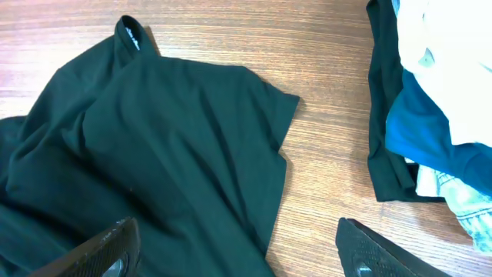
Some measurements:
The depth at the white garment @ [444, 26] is 19 cm.
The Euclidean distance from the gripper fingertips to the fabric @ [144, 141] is 31 cm.
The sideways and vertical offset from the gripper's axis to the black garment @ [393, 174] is 16 cm right and 8 cm down.
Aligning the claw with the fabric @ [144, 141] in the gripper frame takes 15 cm left and 9 cm down.
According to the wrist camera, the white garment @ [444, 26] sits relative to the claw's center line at 7 cm up.
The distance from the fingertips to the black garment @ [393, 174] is 24 cm.
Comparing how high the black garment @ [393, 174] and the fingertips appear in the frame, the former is higher.
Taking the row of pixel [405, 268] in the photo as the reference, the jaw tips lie above it.
